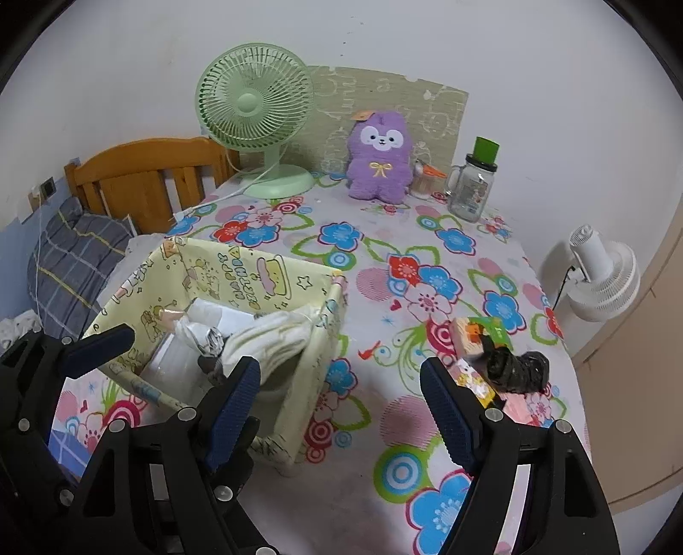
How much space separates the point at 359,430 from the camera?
21.7cm

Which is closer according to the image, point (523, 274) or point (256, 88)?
point (256, 88)

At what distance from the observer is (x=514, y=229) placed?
643mm

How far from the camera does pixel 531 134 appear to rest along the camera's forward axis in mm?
442

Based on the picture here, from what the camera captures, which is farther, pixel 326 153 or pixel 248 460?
pixel 326 153

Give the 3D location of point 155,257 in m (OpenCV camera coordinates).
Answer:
(-0.188, -0.036, 0.218)

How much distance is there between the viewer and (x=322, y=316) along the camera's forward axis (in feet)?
0.603

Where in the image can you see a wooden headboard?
(145,179)

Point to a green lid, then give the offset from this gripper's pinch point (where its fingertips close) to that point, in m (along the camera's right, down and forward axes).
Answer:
(485,151), offset (0.290, -0.319, 0.282)

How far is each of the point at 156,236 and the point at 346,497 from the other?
0.673m

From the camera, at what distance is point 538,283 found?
394 mm

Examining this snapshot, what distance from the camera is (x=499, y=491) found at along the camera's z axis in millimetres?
41

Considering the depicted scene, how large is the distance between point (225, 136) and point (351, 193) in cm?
28.3

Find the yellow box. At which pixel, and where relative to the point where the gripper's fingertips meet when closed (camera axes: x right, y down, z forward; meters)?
(273, 278), offset (-0.062, -0.050, 0.106)

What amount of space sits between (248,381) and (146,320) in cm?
19.6

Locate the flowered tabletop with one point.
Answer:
[384, 239]

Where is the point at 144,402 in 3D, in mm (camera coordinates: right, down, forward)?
(-205, 115, 202)

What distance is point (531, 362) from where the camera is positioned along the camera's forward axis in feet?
0.760

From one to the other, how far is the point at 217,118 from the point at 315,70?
0.904 ft

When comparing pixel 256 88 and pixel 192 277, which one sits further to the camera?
pixel 256 88

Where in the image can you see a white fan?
(602, 278)

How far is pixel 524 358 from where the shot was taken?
23.9 cm
